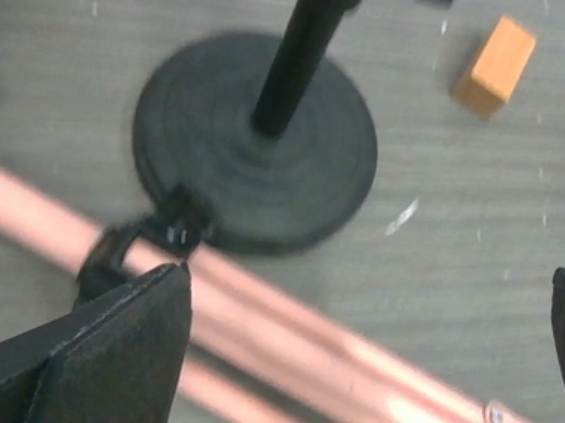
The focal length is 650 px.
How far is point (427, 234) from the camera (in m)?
0.324
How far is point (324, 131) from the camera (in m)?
0.303
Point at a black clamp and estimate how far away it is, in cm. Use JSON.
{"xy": [175, 226], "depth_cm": 24.1}
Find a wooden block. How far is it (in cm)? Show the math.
Location: (485, 89)
Endpoints: (471, 109), (524, 28)
Size in pixels = √((524 - 471)² + (109 - 28)²) = 97 px
Physical size ≈ 5.5 cm
Depth = focal length × physical size / size in pixels = 650 × 5.5 / 97 = 36.9 cm
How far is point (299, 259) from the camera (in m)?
0.296
